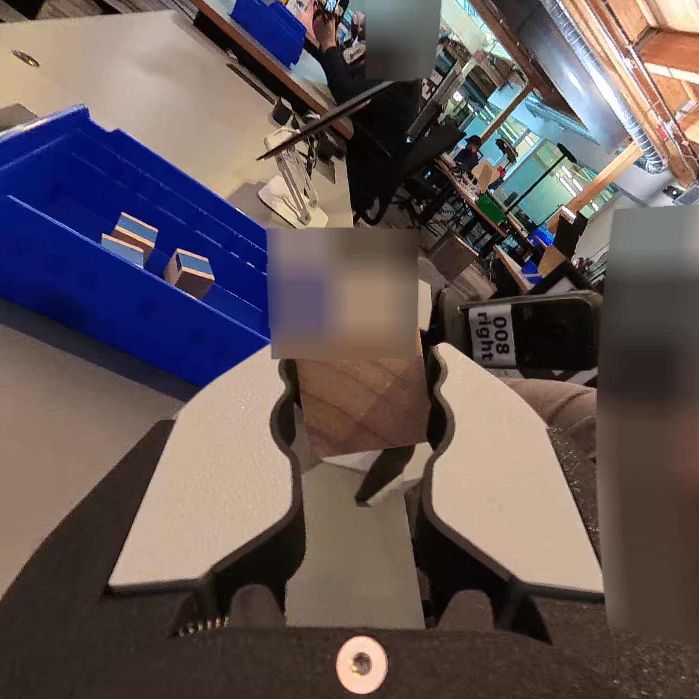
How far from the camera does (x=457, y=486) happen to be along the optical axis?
0.076m

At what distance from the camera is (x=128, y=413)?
365 mm

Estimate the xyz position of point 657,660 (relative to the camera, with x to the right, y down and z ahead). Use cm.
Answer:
(4.0, 4.0, 5.0)

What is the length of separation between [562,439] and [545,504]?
2.1cm

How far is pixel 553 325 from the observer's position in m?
0.236

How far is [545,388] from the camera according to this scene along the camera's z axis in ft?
1.581

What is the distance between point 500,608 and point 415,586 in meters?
0.435

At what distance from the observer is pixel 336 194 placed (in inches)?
54.97

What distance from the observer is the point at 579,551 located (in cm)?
6.4

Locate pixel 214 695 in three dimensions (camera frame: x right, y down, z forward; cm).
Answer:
(-1.5, 3.9, 4.5)

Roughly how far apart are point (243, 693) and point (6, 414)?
34.7cm

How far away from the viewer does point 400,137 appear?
81.64 inches

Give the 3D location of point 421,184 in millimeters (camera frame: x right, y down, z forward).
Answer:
(853, -1866, 4832)

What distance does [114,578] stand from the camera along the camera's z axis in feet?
0.202

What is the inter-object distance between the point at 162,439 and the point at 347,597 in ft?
1.174

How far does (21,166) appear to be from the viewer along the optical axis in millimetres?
383

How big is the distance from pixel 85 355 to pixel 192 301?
110mm
